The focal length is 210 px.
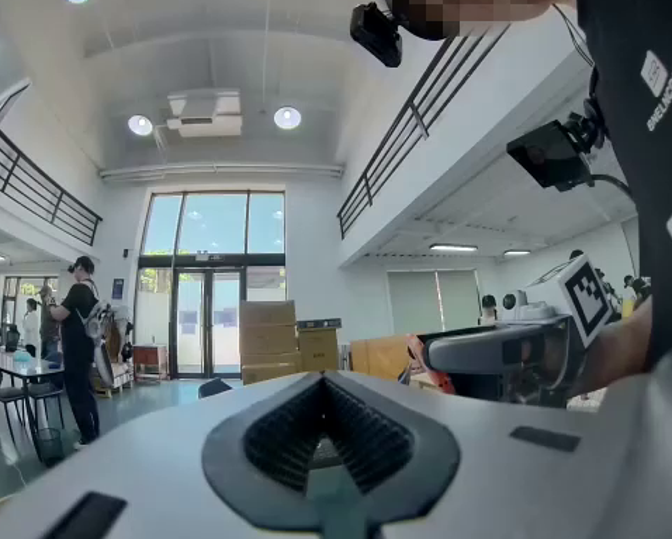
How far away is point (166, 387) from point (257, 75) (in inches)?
243.55

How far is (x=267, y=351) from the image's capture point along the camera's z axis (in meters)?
2.771

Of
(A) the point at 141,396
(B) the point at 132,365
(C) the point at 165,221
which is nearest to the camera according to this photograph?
(A) the point at 141,396

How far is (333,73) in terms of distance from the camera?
3216mm

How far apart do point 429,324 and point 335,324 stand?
323.1 centimetres

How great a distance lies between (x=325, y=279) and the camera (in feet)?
15.359

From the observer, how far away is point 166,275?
393.2cm

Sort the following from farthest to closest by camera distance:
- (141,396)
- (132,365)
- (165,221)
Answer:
1. (165,221)
2. (132,365)
3. (141,396)

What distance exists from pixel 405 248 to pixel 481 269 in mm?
3026

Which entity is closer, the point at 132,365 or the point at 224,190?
the point at 132,365

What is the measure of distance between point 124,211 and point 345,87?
5.780 metres

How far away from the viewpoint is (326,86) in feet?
11.429

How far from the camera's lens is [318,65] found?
119.50 inches

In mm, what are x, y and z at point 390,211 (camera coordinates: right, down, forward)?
(707, -743, 2670)

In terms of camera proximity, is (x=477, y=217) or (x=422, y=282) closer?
(x=477, y=217)

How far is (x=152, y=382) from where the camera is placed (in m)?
3.047

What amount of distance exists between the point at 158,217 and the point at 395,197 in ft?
17.566

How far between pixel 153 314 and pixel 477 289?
331.31 inches

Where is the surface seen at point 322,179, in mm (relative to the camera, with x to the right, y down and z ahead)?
(-321, -2321, 5190)

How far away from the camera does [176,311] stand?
151.62 inches

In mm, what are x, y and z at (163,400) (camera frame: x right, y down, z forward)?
(-2581, 2044, 2361)

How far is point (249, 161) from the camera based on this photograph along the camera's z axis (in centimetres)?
439.5
